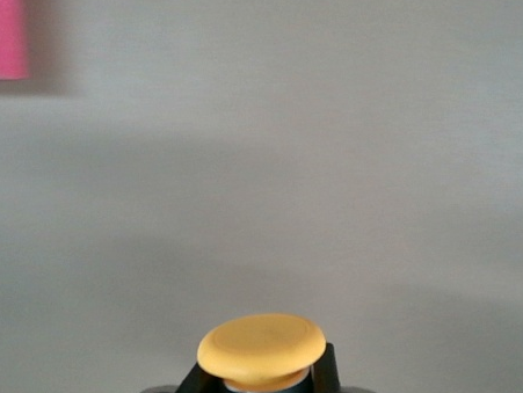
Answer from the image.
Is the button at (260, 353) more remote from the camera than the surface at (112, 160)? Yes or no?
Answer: no
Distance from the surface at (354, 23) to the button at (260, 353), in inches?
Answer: around 7.9 in
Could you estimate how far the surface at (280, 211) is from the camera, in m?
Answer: around 0.276 m
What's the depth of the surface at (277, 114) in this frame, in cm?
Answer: around 26.9 cm
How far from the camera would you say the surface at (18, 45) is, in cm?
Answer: around 28.7 cm
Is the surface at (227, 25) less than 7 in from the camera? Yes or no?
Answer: no
